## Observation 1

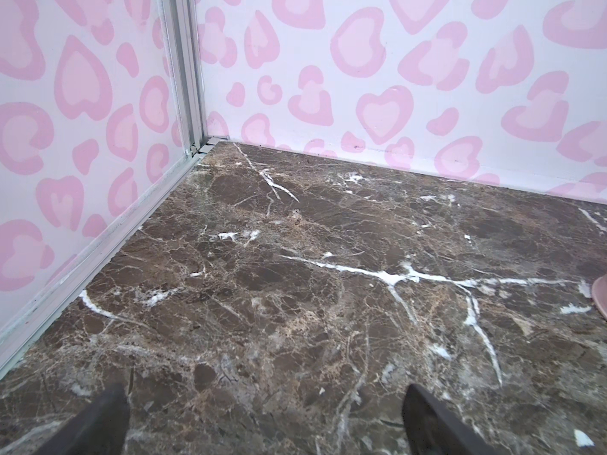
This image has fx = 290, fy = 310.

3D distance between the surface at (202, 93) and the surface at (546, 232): 48.1 cm
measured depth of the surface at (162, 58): 38.8 cm
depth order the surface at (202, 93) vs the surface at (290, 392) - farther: the surface at (202, 93)
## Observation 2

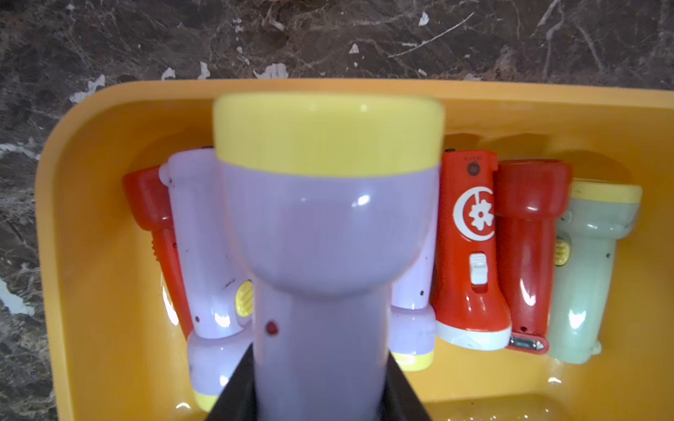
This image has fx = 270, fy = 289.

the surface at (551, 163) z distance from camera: 17.4 cm
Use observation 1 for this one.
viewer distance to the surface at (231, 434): 16.7 cm
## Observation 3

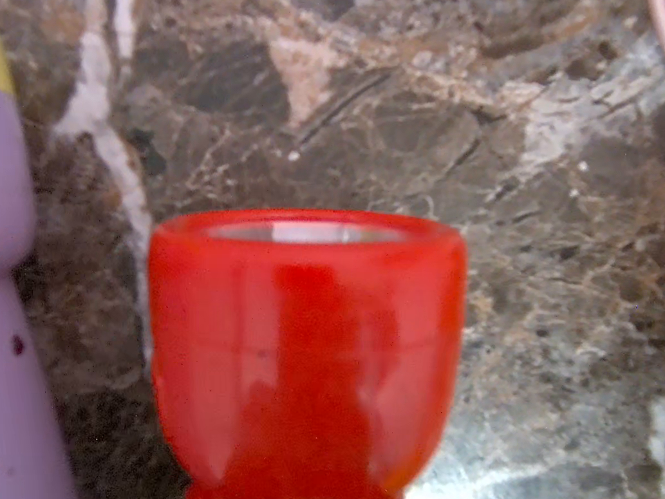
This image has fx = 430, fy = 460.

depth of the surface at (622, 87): 9.8 cm
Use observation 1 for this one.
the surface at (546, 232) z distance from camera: 35.2 cm
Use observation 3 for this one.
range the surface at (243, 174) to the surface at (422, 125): 3.7 cm
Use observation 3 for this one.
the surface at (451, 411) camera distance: 9.9 cm
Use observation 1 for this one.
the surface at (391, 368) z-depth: 21.2 cm
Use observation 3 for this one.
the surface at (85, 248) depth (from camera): 8.1 cm
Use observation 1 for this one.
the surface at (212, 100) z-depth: 46.1 cm
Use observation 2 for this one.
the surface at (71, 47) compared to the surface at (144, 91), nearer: the surface at (144, 91)
